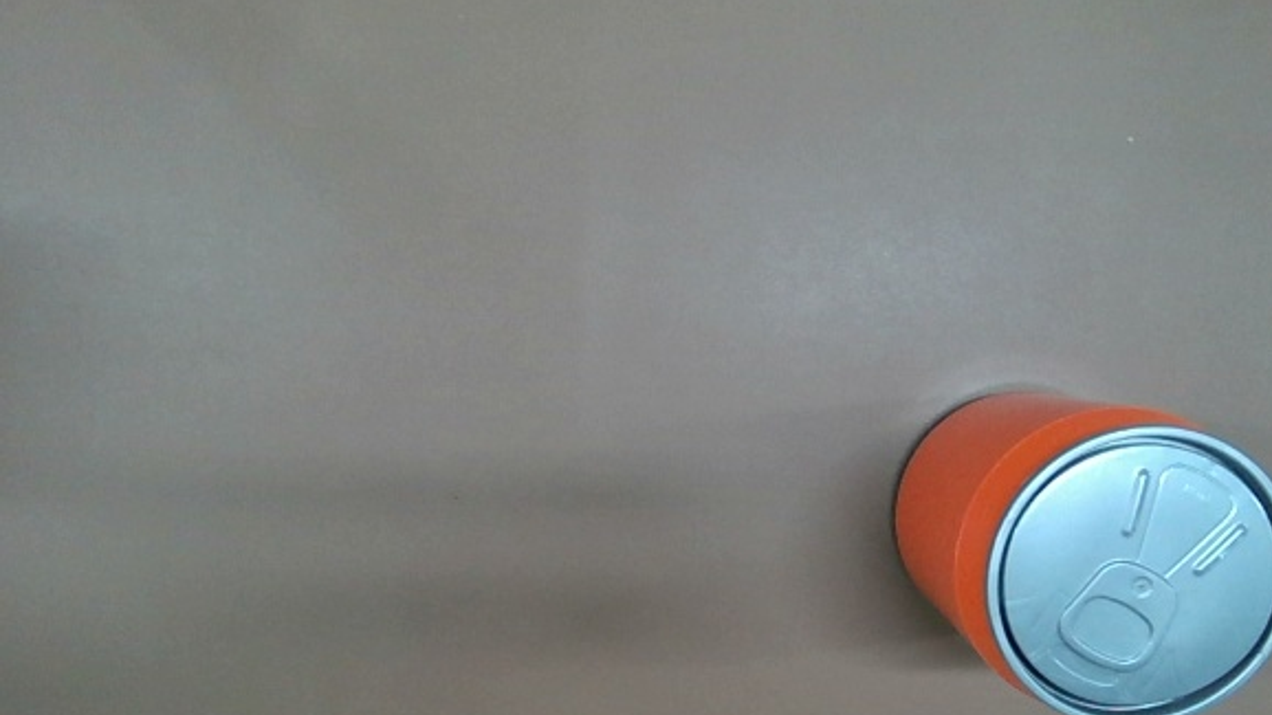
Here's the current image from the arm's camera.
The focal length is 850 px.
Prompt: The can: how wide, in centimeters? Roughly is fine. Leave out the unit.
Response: 16

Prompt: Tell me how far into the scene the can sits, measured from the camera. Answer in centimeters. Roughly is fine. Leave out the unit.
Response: 44

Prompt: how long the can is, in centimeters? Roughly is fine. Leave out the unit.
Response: 25

